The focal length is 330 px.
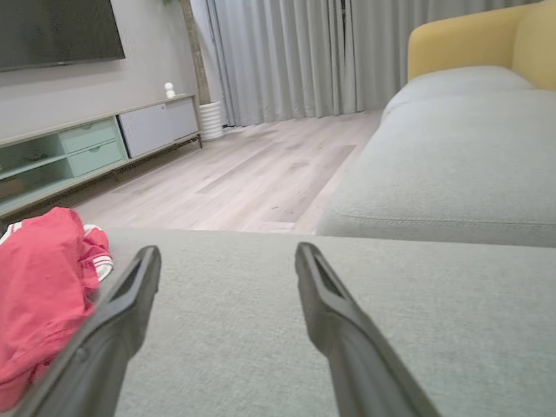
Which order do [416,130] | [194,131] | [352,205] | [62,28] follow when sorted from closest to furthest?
[352,205] → [416,130] → [62,28] → [194,131]

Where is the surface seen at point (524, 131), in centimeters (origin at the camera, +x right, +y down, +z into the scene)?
(49.0, -15.2, 75.1)

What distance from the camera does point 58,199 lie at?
87.97 inches

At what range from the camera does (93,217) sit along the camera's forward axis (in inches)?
68.30

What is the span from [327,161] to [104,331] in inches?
81.15

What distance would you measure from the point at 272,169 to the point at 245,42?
7.382 ft

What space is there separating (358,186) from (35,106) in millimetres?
2309

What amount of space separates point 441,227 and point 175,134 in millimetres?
2599

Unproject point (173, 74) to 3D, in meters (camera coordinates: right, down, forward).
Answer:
(-1.033, -1.327, 3.252)

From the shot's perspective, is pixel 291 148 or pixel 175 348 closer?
pixel 175 348

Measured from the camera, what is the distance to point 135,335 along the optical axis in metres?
0.079

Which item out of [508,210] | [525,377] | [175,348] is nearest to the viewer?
[525,377]

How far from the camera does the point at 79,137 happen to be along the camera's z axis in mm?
1982

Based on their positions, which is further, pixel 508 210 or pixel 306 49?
pixel 306 49

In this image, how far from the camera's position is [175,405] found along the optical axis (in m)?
0.208

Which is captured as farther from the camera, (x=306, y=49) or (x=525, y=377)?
(x=306, y=49)

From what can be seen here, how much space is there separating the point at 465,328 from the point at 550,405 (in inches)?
2.53

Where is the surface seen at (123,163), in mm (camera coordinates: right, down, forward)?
(-1105, -330, 2275)

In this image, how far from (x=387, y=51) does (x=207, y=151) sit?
1889 millimetres

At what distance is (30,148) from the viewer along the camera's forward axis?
1.961m

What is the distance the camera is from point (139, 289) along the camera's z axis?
85 mm

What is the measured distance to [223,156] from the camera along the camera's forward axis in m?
2.645

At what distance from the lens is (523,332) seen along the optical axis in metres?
0.241
